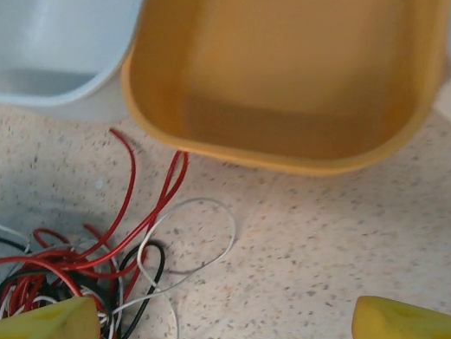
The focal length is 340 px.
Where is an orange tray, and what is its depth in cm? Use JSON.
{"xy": [294, 74], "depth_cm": 23.3}
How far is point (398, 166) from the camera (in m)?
0.213
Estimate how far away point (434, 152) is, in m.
0.210
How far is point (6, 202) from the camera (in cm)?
27.2
